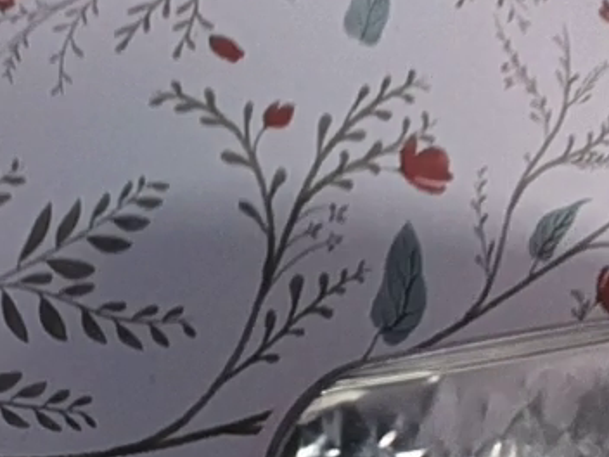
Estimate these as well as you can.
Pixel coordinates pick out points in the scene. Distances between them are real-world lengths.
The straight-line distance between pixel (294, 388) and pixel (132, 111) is 79 millimetres.
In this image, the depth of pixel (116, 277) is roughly 131 millimetres.
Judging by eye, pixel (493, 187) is 164 millimetres from the camera.
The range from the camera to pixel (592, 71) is 189 millimetres.
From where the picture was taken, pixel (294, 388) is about 136 millimetres away.
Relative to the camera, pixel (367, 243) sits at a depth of 150 millimetres.
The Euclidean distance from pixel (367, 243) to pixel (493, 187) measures 44 millimetres.
